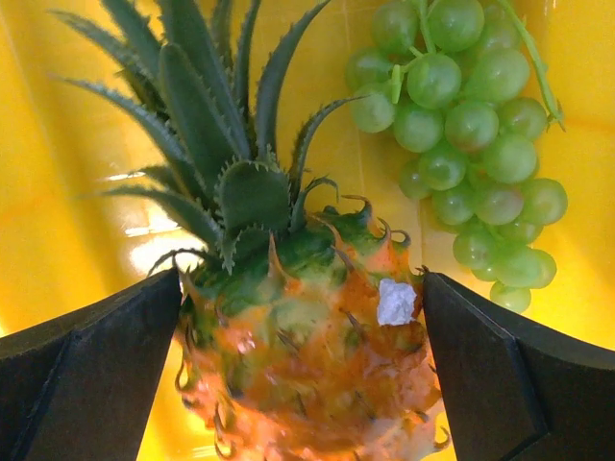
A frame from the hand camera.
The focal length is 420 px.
Operator: Which is further into the scene, the point at column 265, row 264 or the point at column 419, row 263?
Robot: point at column 419, row 263
Operator: Which is further into the scene, the point at column 381, row 133 or the point at column 317, row 344?
Robot: point at column 381, row 133
Operator: Which is further into the scene, the point at column 365, row 257 or the point at column 605, row 253?
Robot: point at column 605, row 253
Operator: Give the depth of the point at column 603, row 106 relative to the camera. Use metres. Leave out the unit.
Robot: 0.147
Operator: Estimate the real-world distance between the point at column 603, row 106 and the point at column 605, row 253. Use metres. Leave out the unit.
Robot: 0.056
Operator: If you measured straight from the point at column 381, row 133 to the point at column 419, row 263 with a ruler, what would you get in metres? Leave out the unit.
Robot: 0.070
Operator: If you stretched a string from the point at column 317, row 344 straight to the point at column 265, row 264, how long would it be in metres? Leave out the unit.
Robot: 0.027
